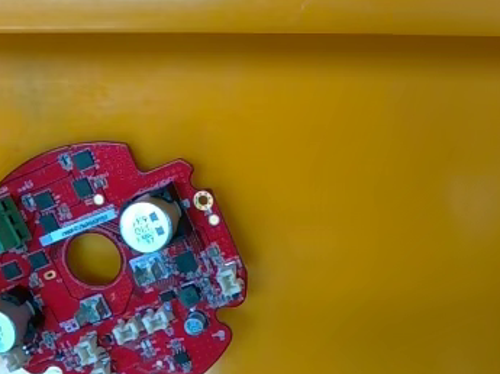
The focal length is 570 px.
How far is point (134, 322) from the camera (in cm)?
19.3
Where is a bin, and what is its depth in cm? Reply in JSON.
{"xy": [407, 96], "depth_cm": 17.1}
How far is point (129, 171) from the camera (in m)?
0.178
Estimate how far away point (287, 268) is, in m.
0.198
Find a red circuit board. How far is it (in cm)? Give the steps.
Position in the image: (203, 254)
Opposite edges: (37, 308), (222, 215)
Span in the image = √((222 - 37)² + (308 - 215)²) = 207 px
Actual span ≈ 7.2 cm
Depth = focal length · actual span / span in the image = 570 · 7.2 / 207 = 19.8 cm
